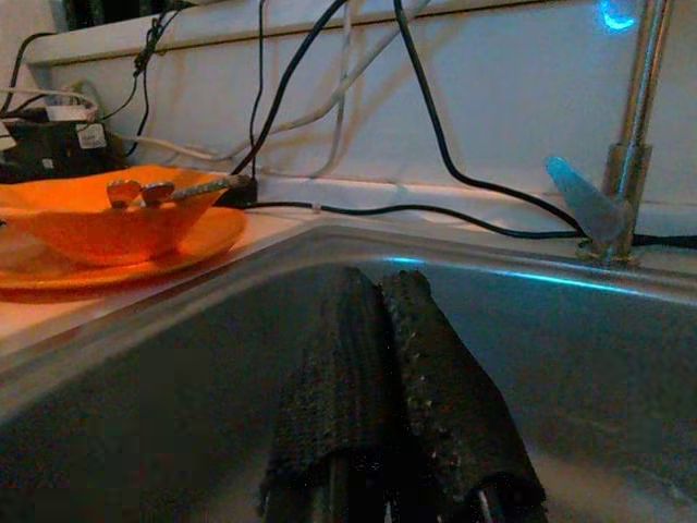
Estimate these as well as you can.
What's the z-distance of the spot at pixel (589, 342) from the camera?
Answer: 30.8 cm.
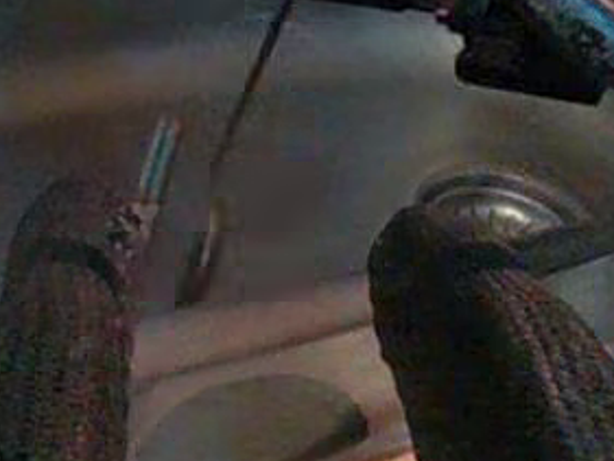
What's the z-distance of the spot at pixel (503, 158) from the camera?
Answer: 49.6 cm.
